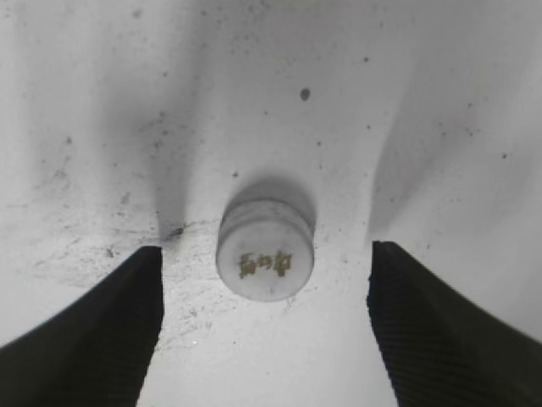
**What distance separates the cap at pixel column 264, row 249 from the camera? Use centimetres. Tell me briefly.**
12.0 centimetres, roughly.

**What distance separates the point at column 227, row 301 from the camera? Use centimetres. Tell me briefly.**
14.2 centimetres, roughly.

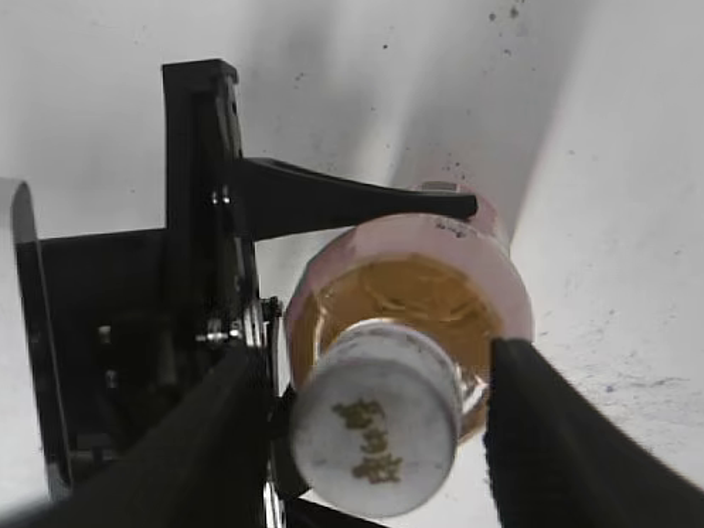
**What distance separates the cap at pixel column 376, row 425 from the camera? Use centimetres. Tell me briefly.**
11.6 centimetres, roughly.

**What distance separates the point at column 173, row 504 from the camera? Use centimetres. Tell me briefly.**
7.5 centimetres, roughly.

